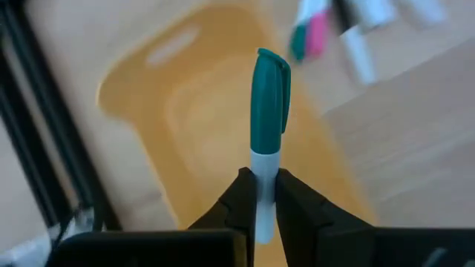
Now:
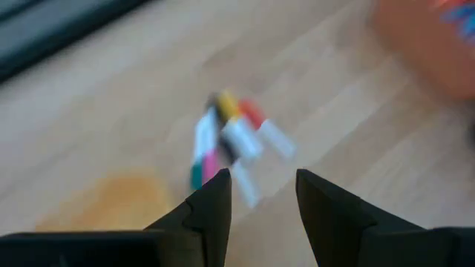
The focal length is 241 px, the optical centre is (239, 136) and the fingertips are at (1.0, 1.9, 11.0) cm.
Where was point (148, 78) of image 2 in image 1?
out of view
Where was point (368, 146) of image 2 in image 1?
out of view
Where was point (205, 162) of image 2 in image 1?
[311, 24]
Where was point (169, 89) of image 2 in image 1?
out of view
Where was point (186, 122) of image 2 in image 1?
out of view
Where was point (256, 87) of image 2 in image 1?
out of view
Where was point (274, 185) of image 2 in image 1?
[397, 65]
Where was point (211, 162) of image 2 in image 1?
[319, 25]
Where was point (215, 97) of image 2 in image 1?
out of view
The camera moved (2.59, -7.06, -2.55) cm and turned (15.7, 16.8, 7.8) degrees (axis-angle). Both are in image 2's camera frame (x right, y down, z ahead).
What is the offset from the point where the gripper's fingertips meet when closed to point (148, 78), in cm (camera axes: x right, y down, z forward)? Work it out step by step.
Match in image 1: out of view, so can't triangulate
Depth by eye ≈ 29.4 cm
Right of the camera = (x - centre x) × depth / focal length = (148 - 239) × 29.4 / 241 = -11.1 cm
Down from the camera = (y - centre y) × depth / focal length = (78 - 136) × 29.4 / 241 = -7.1 cm
Offset = (right, down, depth) - fingertips = (-11.1, -7.1, 29.4) - (1.0, 1.9, 11.0) = (-12.1, -9.0, 18.4) cm
Between the fingers? no
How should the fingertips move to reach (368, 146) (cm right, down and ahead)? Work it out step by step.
Match in image 1: out of view, so can't triangulate
Depth by eye ≈ 28.9 cm
Right of the camera ≈ 15.6 cm
Down from the camera ≈ 1.3 cm
Offset = (right, down, depth) - fingertips = (15.6, 1.3, 28.9) - (1.0, 1.9, 11.0) = (14.6, -0.6, 17.9) cm
Between the fingers? no
